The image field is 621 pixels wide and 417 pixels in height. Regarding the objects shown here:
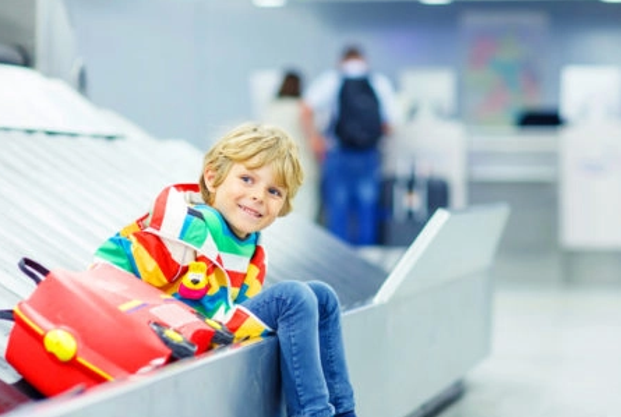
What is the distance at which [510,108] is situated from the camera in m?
14.8

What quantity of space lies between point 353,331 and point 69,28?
444 centimetres

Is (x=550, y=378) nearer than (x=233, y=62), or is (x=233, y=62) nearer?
(x=550, y=378)

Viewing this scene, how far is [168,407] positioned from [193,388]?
134mm

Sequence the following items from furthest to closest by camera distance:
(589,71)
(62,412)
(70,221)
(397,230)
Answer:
(589,71) → (397,230) → (70,221) → (62,412)

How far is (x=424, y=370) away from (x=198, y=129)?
36.4 feet

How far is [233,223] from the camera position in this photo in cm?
343

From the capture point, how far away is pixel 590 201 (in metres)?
12.8

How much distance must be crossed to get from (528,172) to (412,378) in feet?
27.3

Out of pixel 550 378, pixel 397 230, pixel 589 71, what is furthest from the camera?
pixel 589 71

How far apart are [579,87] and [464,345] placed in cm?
917

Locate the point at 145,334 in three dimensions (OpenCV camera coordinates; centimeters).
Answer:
(-36, 28, 284)

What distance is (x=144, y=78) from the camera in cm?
1614

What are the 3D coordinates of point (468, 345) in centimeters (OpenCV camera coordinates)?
(74, 64, 601)

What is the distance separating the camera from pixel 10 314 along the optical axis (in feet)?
10.1

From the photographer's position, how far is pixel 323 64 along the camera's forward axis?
15591mm

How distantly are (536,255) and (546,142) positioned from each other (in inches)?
45.5

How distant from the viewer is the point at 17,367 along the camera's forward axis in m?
2.90

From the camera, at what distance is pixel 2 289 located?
11.4 ft

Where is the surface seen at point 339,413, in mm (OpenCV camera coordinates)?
(79, 552, 3457)

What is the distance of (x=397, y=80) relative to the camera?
15.3 meters

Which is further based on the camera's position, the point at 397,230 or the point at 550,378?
the point at 397,230

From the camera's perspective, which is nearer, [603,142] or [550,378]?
[550,378]
